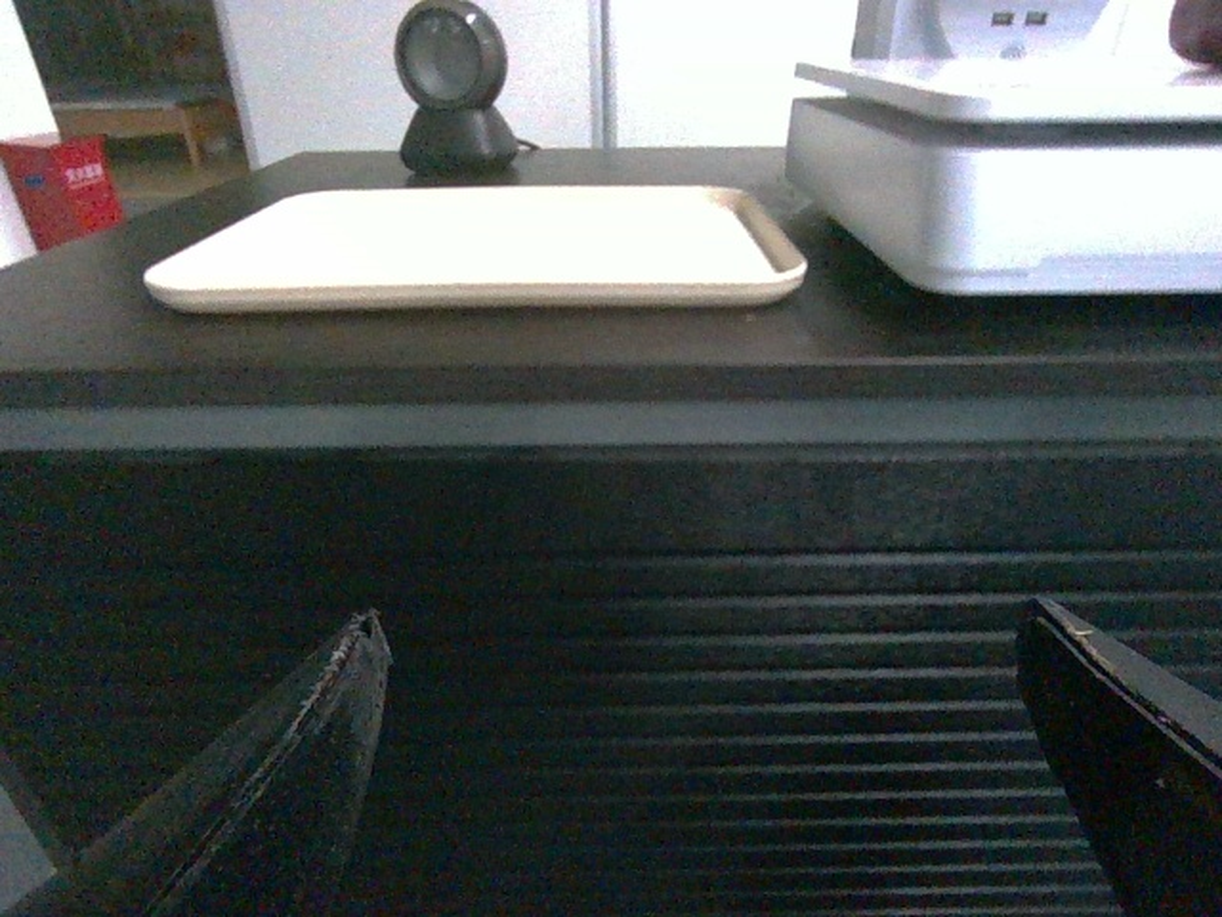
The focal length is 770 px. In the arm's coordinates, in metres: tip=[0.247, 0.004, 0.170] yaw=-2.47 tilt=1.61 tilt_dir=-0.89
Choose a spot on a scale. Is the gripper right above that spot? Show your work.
Scale: pixel (991, 182)
Going straight down, the gripper lands at: (681, 856)
Gap right in the picture ≈ 0.128 m
Gap up in the picture ≈ 0.227 m
Picture right, in the arm's axes = (cos(yaw), sin(yaw)) = (cos(-2.47), sin(-2.47)) = (-0.783, -0.622)
Picture up, in the arm's axes = (-sin(yaw), cos(yaw)) = (0.622, -0.783)
Move = gap right × picture right + gap up × picture up = 0.128 × (-0.783, -0.622) + 0.227 × (0.622, -0.783) = (0.041, -0.257) m
New position = tip + move = (0.247, 0.004) + (0.041, -0.257) = (0.288, -0.253) m
Distance to move = √(0.041² + (-0.257)²) = 0.260 m
Lined up (within 0.02 m)? 0.260 ≥ 0.02, so no
